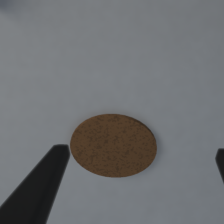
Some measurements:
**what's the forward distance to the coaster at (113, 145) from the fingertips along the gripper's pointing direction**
0.091 m.

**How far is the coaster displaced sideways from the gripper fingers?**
0.028 m to the left.

